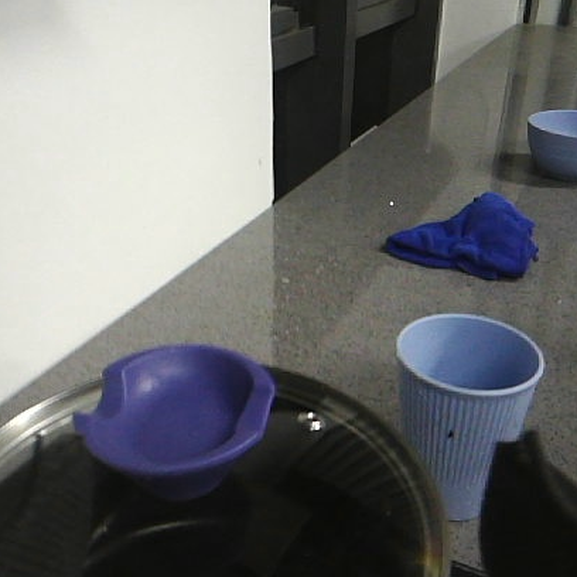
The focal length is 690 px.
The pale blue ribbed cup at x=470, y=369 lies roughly 0.34 m from the fingertips.
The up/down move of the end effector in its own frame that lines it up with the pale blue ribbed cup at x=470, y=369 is 0.13 m down.
